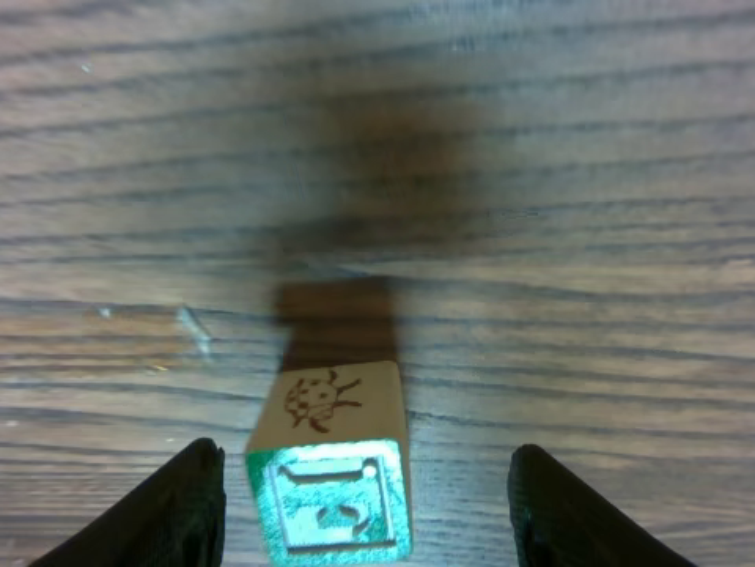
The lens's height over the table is 11.1 cm.
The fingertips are 3.3 cm off the table.
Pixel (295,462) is 3.2 cm above the table.
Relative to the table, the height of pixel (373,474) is 3.2 cm.
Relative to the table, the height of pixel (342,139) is 0.0 cm.
